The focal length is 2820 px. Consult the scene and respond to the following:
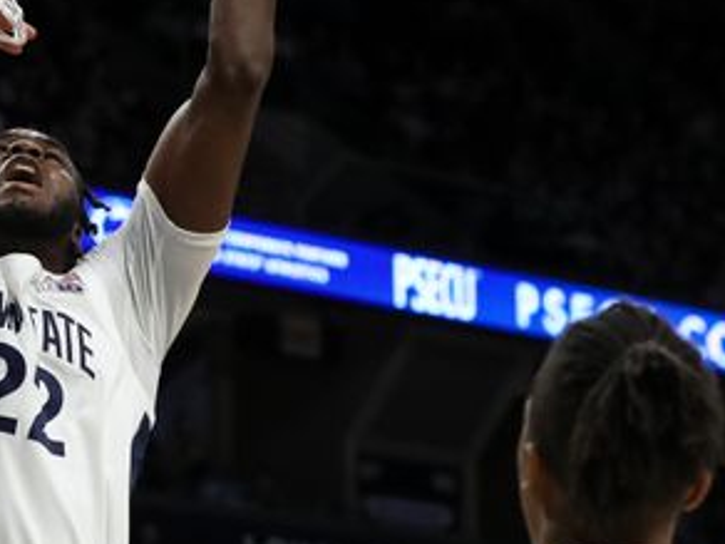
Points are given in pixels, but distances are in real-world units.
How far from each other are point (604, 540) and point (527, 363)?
783 inches

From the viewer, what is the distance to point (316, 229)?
19291 mm

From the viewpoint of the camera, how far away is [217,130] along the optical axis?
474 cm

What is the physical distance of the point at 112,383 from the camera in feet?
15.2

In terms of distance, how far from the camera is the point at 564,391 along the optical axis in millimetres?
2940

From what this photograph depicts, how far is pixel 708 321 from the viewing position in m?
21.2

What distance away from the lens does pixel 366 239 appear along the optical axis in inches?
770

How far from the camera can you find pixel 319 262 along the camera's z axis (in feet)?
62.7

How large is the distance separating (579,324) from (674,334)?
0.33ft

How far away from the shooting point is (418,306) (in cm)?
1967

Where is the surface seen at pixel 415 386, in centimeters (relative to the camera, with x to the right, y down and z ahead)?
(43, 93, 2300)

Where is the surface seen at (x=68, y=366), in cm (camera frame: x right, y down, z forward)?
(-48, 15, 458)

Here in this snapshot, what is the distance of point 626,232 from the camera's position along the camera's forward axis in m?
22.6

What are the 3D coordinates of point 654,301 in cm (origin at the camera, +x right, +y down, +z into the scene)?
(217, 22, 2130)

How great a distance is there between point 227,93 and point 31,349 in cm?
55
